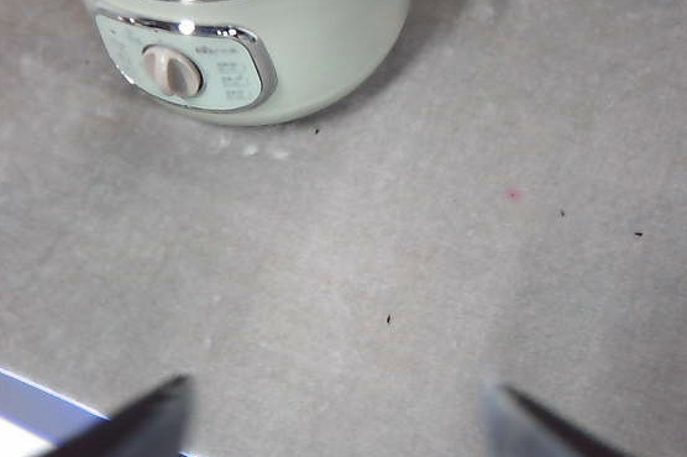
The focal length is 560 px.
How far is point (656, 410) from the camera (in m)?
0.351
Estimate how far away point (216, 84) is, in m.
0.367
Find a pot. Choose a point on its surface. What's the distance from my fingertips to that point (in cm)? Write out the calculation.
Where the fingertips would meet: pixel (346, 388), depth ≈ 13.4 cm
Pot: pixel (302, 61), depth ≈ 37.0 cm
Ahead = object depth − fingertip depth = 37.0 − 13.4 = 23.6 cm
Right of the fingertips ≈ -3.0 cm
Down from the fingertips ≈ -17.2 cm
Distance = √(ahead² + right² + down²) = √(23.6² + (-3.0)² + (-17.2)²) = 29.4 cm
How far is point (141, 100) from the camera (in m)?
0.462
